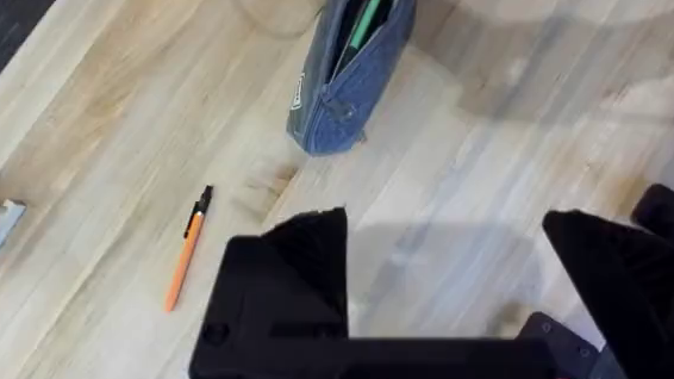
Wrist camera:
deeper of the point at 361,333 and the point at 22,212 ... point at 22,212
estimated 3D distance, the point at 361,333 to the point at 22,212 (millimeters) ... 430
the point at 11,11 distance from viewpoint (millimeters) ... 1659
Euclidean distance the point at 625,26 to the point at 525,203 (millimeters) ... 223
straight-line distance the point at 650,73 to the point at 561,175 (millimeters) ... 146
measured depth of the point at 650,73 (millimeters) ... 449
